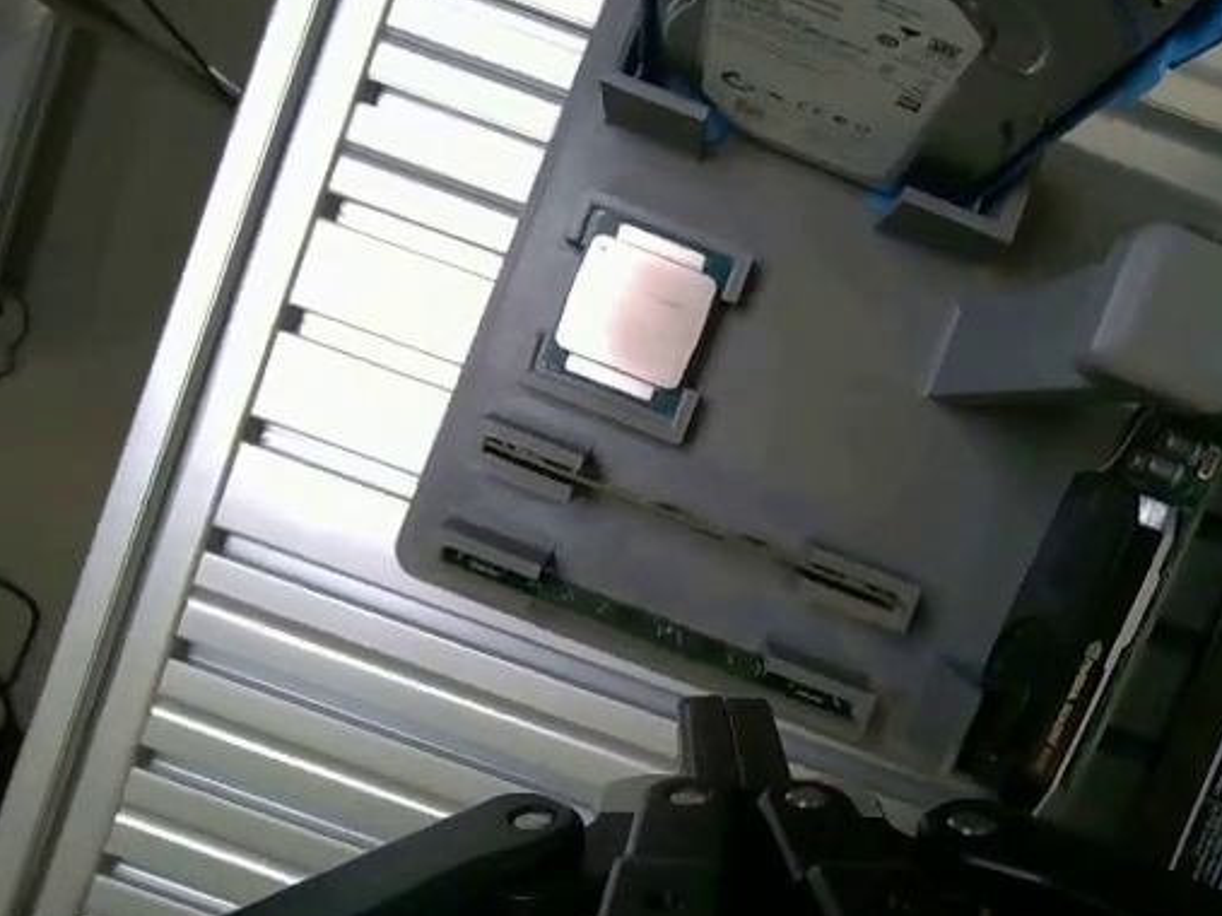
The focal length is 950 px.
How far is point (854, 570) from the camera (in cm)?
29.0
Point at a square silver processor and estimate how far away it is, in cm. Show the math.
Position in the image: (637, 307)
Endpoints: (608, 383), (660, 250)
Apparent span = √((660 - 608)² + (383 - 250)²) = 143 px
Physical span ≈ 4.4 cm
Depth = focal length · physical span / apparent span = 950 · 4.4 / 143 = 29.2 cm
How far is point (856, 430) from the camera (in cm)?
30.7
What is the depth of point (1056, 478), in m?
0.306
